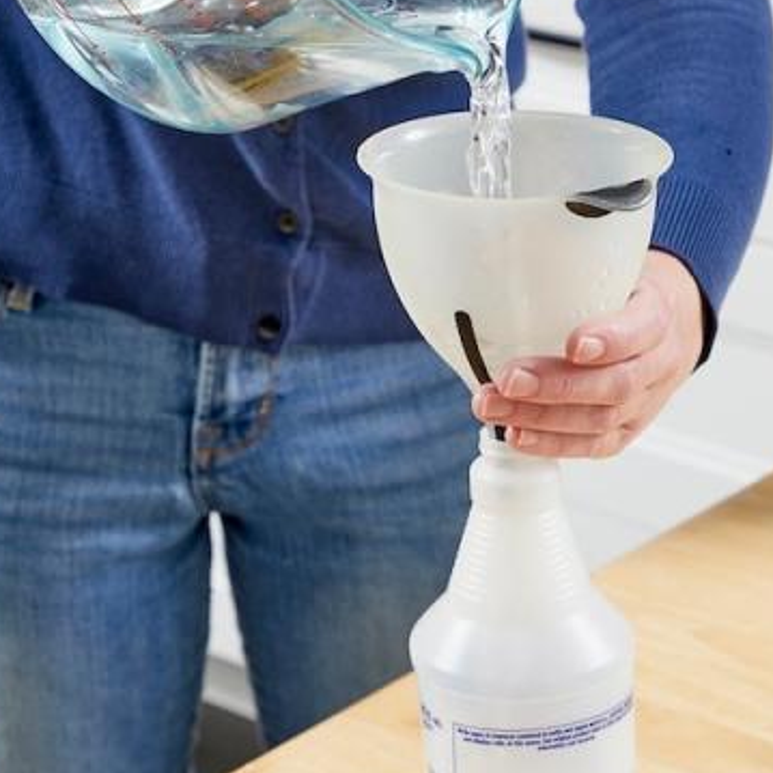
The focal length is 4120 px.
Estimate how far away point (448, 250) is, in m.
1.818
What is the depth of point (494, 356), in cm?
185.0
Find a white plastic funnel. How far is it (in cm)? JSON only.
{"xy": [515, 240], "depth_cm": 180.8}
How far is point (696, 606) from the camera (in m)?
2.257
